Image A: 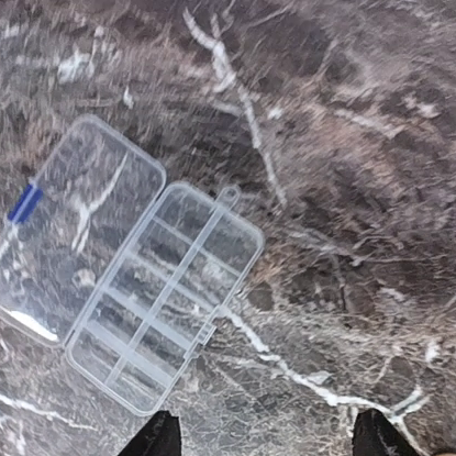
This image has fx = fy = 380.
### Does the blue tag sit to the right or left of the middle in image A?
Left

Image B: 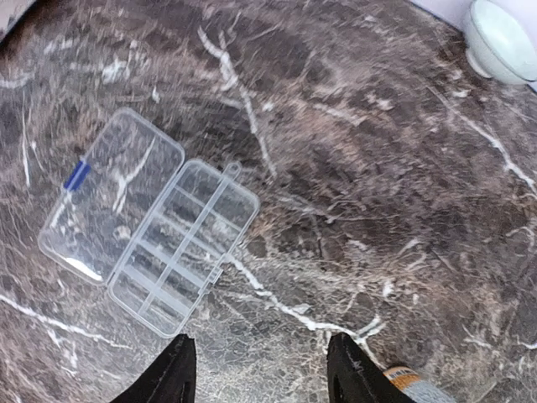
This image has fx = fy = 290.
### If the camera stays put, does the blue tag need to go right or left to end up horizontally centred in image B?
Right

